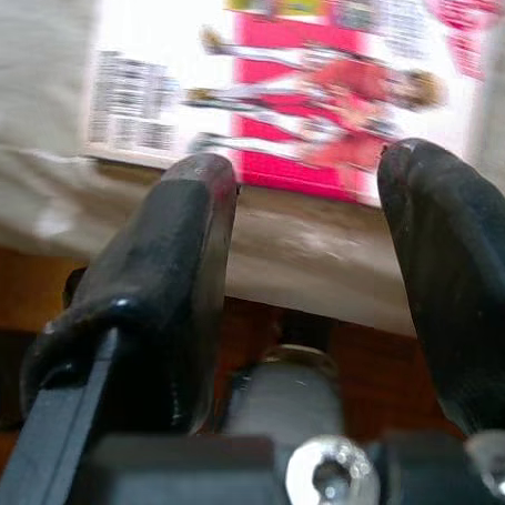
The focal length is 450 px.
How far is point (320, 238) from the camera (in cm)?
23.7
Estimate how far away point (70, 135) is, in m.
0.249
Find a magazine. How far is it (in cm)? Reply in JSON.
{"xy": [303, 72], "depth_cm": 23.0}
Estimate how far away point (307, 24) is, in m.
0.229
